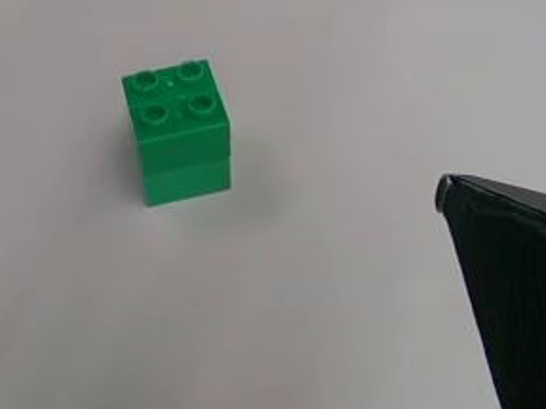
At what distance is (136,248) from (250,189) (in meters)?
0.045

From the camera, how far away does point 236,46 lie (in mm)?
303

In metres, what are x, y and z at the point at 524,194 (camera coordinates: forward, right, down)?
(0.096, 0.029, -0.001)

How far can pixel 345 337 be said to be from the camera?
23.1cm

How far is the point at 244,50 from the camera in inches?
11.91

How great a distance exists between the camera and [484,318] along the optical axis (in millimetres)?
99

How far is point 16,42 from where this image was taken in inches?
12.12

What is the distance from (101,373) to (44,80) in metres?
0.129

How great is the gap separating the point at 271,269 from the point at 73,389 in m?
0.071

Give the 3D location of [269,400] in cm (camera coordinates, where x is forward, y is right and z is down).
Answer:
(21.9, -0.2, 5.4)

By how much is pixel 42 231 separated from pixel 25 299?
26 mm

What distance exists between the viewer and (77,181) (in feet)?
0.865

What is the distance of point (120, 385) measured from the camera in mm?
221

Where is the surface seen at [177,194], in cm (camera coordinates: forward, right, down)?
(25.6, -3.3, -0.3)

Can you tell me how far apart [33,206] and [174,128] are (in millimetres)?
63

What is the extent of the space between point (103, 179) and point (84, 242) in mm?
27

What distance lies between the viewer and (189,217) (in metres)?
0.256

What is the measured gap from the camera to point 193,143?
238mm
